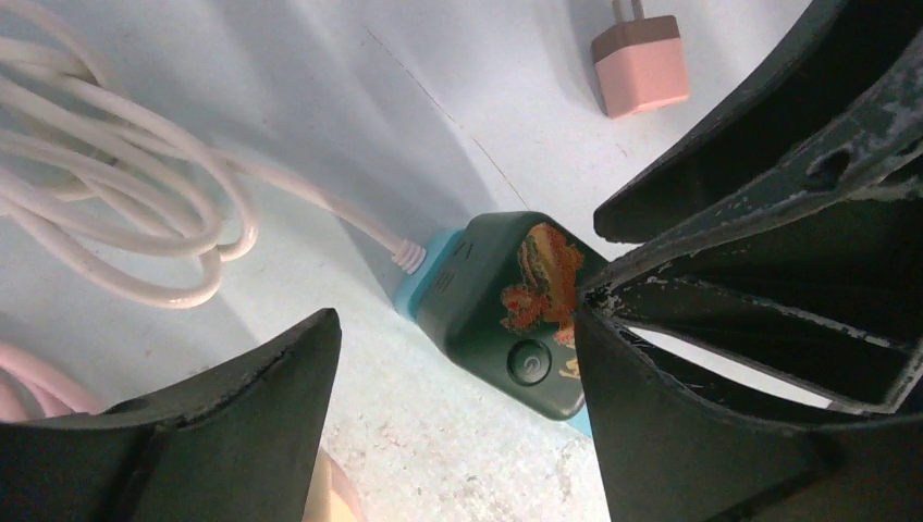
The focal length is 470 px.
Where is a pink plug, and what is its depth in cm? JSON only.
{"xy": [639, 60], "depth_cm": 23.5}
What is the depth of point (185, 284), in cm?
20.0
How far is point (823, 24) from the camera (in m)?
0.11
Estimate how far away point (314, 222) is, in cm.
21.5
